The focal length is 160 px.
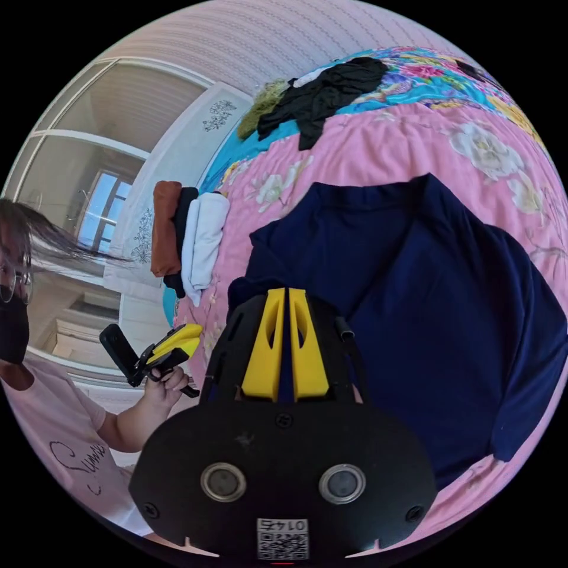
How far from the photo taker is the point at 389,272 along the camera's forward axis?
14.4cm

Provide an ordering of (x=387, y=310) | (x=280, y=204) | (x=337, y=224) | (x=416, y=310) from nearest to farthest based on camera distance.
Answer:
1. (x=416, y=310)
2. (x=387, y=310)
3. (x=337, y=224)
4. (x=280, y=204)

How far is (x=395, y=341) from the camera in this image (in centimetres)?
13.0

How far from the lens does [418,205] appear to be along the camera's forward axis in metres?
0.118

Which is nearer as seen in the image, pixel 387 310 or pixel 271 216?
pixel 387 310

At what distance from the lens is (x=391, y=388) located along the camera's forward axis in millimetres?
122

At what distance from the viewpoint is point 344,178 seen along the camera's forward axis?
0.636ft

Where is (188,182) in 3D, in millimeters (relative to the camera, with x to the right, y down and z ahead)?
(-647, -717, 857)

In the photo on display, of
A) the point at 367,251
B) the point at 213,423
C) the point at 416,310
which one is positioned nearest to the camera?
the point at 213,423

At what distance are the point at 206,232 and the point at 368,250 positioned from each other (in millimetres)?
404

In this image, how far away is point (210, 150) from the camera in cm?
85.0

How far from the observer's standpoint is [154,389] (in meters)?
0.202

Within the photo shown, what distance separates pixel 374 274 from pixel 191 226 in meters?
0.441

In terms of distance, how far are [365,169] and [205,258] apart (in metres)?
0.415

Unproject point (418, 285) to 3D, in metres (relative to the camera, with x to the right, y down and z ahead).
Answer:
(0.122, -0.004, 0.122)

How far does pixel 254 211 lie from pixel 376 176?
26.3 cm

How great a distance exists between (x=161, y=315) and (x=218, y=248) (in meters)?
1.069

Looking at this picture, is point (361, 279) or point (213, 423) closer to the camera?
point (213, 423)

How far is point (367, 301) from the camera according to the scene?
158mm

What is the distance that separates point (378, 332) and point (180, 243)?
47.7cm

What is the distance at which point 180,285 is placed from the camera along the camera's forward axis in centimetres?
43.2

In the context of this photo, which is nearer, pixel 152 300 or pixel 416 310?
pixel 416 310

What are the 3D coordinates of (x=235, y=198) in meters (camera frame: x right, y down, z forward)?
(-0.148, -0.270, 0.434)
